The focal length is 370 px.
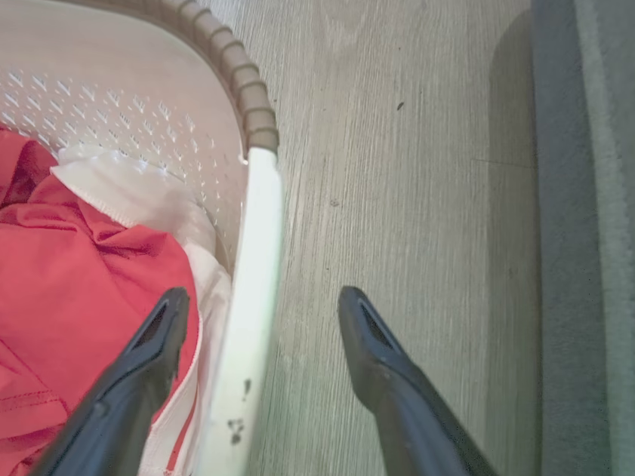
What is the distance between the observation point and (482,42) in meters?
0.338

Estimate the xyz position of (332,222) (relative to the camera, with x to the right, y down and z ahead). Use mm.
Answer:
(10, -12, 282)

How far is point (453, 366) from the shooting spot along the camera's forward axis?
0.855 ft

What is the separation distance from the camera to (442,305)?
0.892 ft

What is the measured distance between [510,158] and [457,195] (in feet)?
0.167

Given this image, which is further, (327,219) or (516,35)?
(516,35)

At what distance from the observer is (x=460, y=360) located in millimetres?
262

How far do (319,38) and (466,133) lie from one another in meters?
0.147

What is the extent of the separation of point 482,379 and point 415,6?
12.30 inches

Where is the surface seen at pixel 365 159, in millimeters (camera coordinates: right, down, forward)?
(37, -62, 299)

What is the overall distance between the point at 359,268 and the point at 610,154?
15.7cm

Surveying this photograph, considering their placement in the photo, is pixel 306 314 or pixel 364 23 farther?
pixel 364 23

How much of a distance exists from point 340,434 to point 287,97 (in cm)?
25.4

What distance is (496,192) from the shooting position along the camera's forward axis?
297mm

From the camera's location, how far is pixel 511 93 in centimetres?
32.4

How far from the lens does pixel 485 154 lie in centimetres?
30.5

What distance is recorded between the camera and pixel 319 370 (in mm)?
251

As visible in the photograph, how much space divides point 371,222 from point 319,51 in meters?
0.159

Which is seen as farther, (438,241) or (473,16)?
(473,16)

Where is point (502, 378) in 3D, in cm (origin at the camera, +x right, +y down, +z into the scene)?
(11.8, 9.1, 26.0)

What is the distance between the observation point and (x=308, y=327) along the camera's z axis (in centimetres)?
25.9
